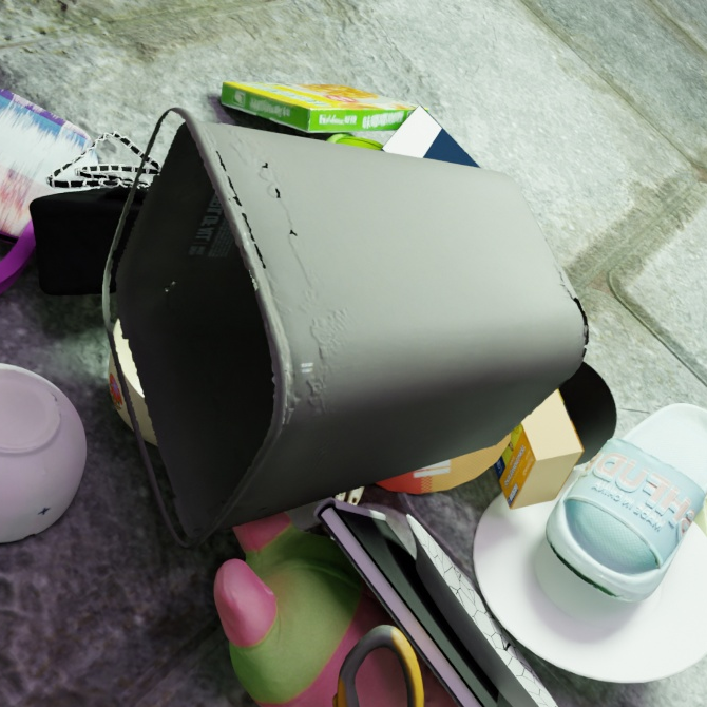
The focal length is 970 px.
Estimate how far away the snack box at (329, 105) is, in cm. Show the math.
Opposite edges: (221, 103), (415, 109)
Real span ≈ 19.6 cm
Apparent span = √((415 − 221)² + (109 − 103)²) = 194 px
Distance = focal length × real span ÷ apparent span = 970 × 19.6 ÷ 194 = 98.0 cm
